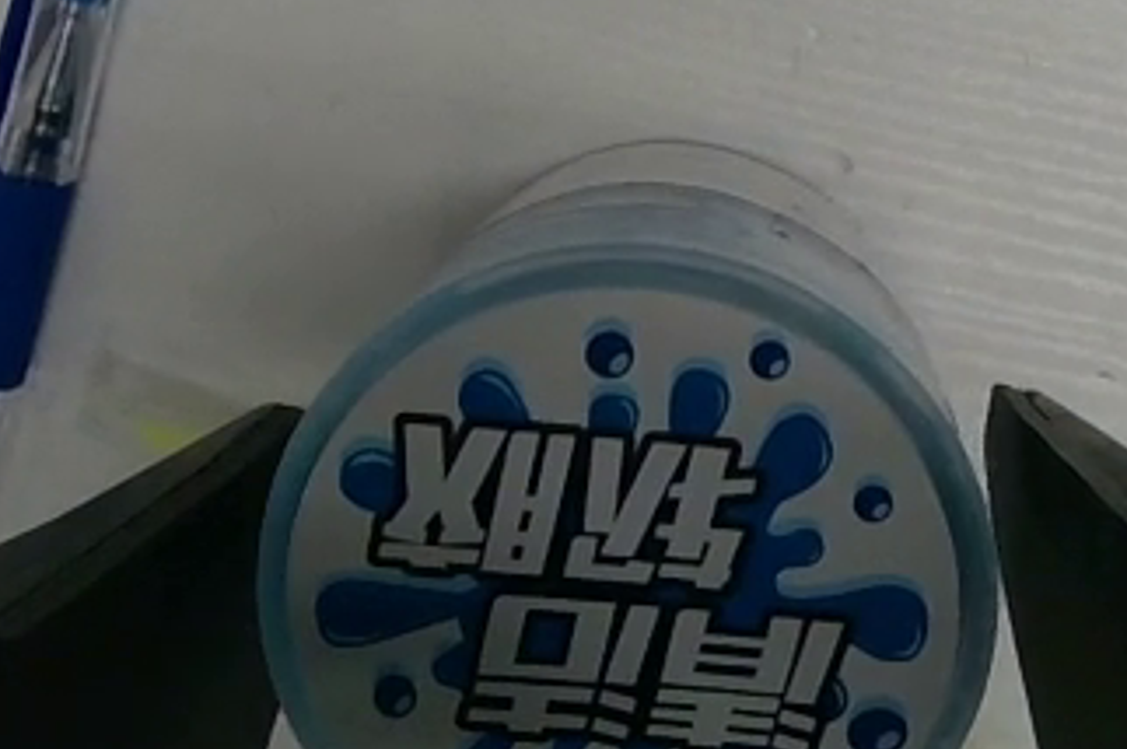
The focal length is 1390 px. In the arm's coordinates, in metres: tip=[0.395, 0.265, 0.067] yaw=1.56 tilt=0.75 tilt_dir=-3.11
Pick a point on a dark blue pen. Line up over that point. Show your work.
Dark blue pen: pixel (43, 96)
Spot straight below the gripper: (651, 427)
Offset right in the picture ≈ -0.079 m
Offset up in the picture ≈ 0.036 m
Picture right, in the arm's axes = (cos(yaw), sin(yaw)) = (cos(1.56), sin(1.56)) = (0.011, 1.000)
Picture up, in the arm's axes = (-sin(yaw), cos(yaw)) = (-1.000, 0.011)
Move = offset right × picture right + offset up × picture up = -0.079 × (0.011, 1.000) + 0.036 × (-1.000, 0.011) = (-0.037, -0.079) m
Goal = tip + move = (0.395, 0.265) + (-0.037, -0.079) = (0.358, 0.186) m
Length of the move = √((-0.037)² + (-0.079)²) = 0.087 m
Lined up to begin with (within 0.02 m)? 0.087 ≥ 0.02, so no
